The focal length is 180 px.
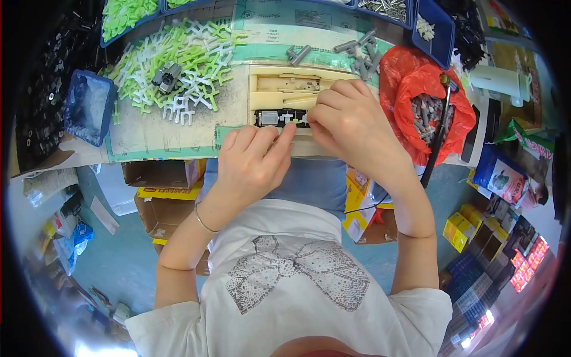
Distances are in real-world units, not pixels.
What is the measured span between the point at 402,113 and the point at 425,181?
0.553 feet

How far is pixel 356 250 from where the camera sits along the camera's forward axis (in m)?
1.469

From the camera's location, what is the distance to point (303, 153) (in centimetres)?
27.0

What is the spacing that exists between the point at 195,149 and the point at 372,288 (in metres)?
0.307

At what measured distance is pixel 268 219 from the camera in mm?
332

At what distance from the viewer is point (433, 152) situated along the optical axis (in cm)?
27.9

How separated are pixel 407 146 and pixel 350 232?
2.133ft

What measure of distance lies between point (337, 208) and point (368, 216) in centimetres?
40.6

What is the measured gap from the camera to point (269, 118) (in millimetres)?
215

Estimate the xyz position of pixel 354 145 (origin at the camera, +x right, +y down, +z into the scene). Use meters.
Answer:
(0.063, -0.032, 0.166)

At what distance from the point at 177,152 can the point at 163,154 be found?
27 mm

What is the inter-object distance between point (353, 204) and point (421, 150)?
62.3 cm

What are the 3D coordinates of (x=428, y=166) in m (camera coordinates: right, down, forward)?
(0.282, -0.024, 0.289)

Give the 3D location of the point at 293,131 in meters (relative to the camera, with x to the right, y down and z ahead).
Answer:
(0.005, -0.056, 0.215)

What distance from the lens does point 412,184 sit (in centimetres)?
19.0

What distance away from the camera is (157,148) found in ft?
0.755

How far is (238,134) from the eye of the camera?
7.48 inches

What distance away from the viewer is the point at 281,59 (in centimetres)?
20.5
